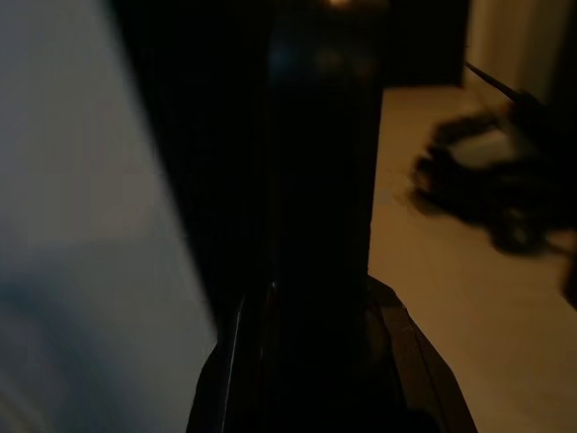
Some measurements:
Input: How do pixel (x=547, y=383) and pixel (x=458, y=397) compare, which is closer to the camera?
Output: pixel (x=458, y=397)
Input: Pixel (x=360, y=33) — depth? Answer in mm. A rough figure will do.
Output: 50
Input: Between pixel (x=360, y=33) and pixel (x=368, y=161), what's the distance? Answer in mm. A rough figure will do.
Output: 16
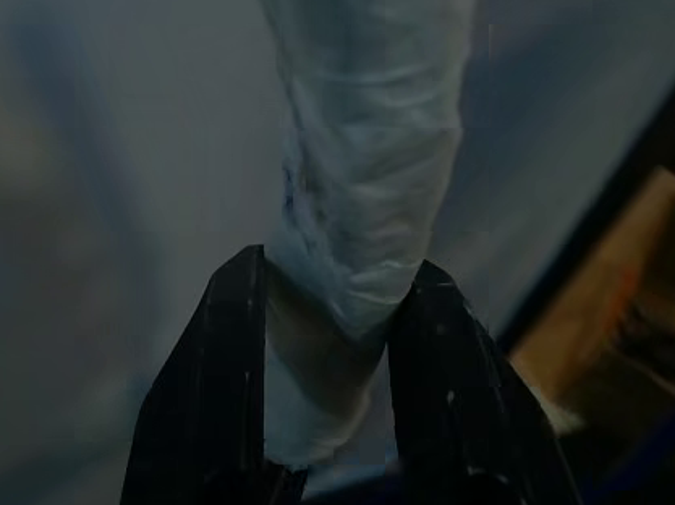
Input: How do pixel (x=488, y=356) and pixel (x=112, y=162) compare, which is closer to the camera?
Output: pixel (x=488, y=356)
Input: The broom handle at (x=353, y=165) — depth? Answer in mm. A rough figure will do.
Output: 72
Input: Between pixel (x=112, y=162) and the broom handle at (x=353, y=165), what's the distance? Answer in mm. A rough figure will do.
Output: 177
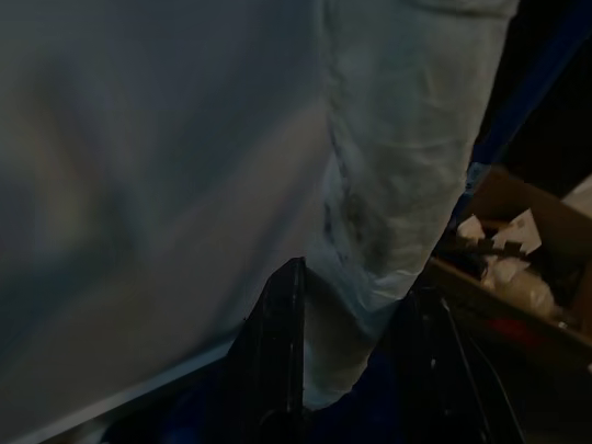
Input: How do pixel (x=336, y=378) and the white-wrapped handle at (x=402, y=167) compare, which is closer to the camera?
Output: white-wrapped handle at (x=402, y=167)
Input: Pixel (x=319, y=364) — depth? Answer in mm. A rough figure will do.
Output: 99
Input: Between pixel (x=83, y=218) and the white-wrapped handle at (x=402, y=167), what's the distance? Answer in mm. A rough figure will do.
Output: 271
